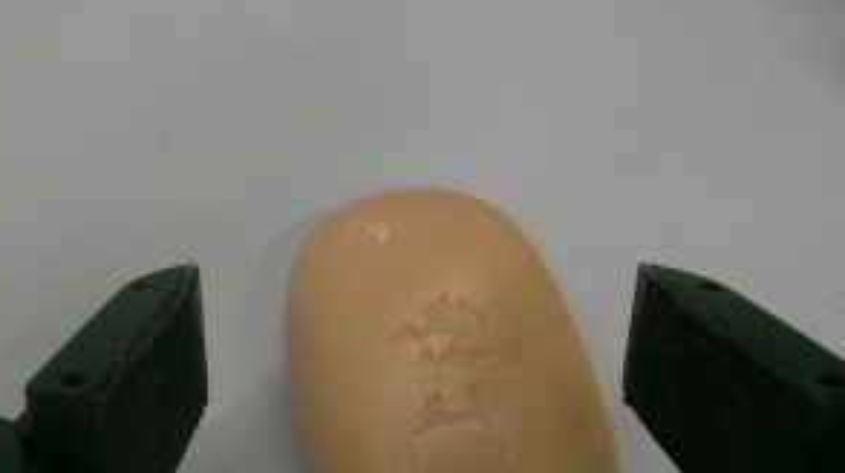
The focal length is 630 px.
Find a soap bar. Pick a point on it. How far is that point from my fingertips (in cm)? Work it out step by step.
Where the fingertips would meet: at (405, 304), depth ≈ 11.2 cm
Soap bar: at (462, 451), depth ≈ 10.3 cm
Forward = object depth - fingertip depth = 10.3 - 11.2 = -0.9 cm
Right of the fingertips ≈ 0.9 cm
Down from the fingertips ≈ 2.4 cm
Straight-line distance = √(forward² + right² + down²) = √((-0.9)² + 0.9² + 2.4²) = 2.7 cm
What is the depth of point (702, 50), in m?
0.180
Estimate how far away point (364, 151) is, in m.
0.161
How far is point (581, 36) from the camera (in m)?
0.181
